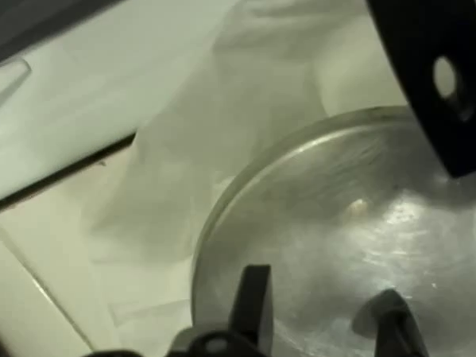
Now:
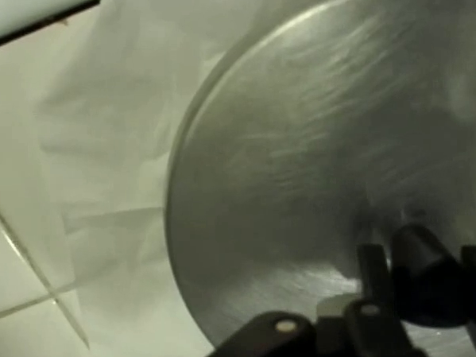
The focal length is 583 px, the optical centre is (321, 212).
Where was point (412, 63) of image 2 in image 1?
[378, 189]
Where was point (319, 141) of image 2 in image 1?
[307, 253]
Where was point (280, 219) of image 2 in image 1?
[282, 315]
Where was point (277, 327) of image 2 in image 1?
on the gripper
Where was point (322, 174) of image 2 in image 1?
[313, 279]
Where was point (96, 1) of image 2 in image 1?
[126, 142]
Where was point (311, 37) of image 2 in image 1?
[293, 176]
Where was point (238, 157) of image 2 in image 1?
[243, 269]
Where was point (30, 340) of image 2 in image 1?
out of view
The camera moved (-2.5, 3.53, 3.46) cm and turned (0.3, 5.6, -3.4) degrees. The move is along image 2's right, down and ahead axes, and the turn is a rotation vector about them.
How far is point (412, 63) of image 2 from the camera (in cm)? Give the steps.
In image 1: (378, 189)
Lens distortion: small
Without the rotation = (378, 189) rotated by (-0.3, -5.6, 3.4) degrees = (322, 194)
Disparity in y = 194 - 63 = 131 px
Pixels from centre = 194 - 212 = -18 px
Depth = (focal length · move down - pixels from centre · move ahead) / disparity = (583 · 3.53 - (-18) · 3.46) / 131 = (2057.99 - (-62.28)) / 131 = 2120.27 / 131 = 16.2 cm
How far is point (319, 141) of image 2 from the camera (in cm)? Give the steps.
In image 1: (307, 253)
Lens distortion: small
Without the rotation = (307, 253) rotated by (-0.3, -5.6, 3.4) degrees = (247, 254)
Disparity in y = 254 - 141 = 113 px
Pixels from centre = 254 - 212 = 42 px
Depth = (focal length · move down - pixels from centre · move ahead) / disparity = (583 · 3.53 - 42 · 3.46) / 113 = (2057.99 - 145.32) / 113 = 1912.67 / 113 = 16.9 cm
